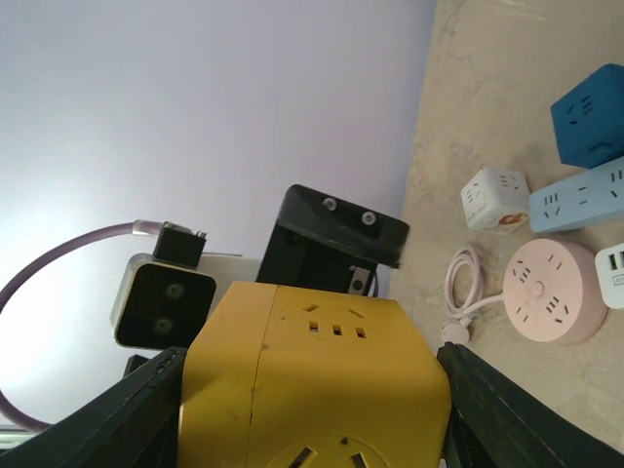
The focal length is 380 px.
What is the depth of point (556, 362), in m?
0.372
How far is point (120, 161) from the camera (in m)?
0.726
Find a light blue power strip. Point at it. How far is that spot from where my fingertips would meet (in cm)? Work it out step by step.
Where the fingertips would meet: pixel (314, 364), depth ~ 9.6 cm
Light blue power strip: pixel (588, 199), depth ~ 33.1 cm
Ahead = object depth - fingertip depth = 33.1 - 9.6 = 23.5 cm
Right of the fingertips ~ 24.2 cm
Down from the fingertips ~ -6.2 cm
Straight-line distance = sqrt(ahead**2 + right**2 + down**2) = sqrt(23.5**2 + 24.2**2 + (-6.2)**2) = 34.3 cm
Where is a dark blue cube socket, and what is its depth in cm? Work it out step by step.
Position in the image: (588, 116)
Opposite edges: (587, 78), (587, 168)
Span in pixels = 168 - 78 = 90 px
Physical span ~ 7.4 cm
Depth = focal length * physical span / span in pixels = 380 * 7.4 / 90 = 31.2 cm
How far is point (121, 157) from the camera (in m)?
0.725
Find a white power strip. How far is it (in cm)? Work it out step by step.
Position in the image: (609, 258)
Opposite edges: (609, 248), (609, 306)
Span in pixels = 306 - 248 = 58 px
Physical span ~ 4.6 cm
Depth = focal length * physical span / span in pixels = 380 * 4.6 / 58 = 30.1 cm
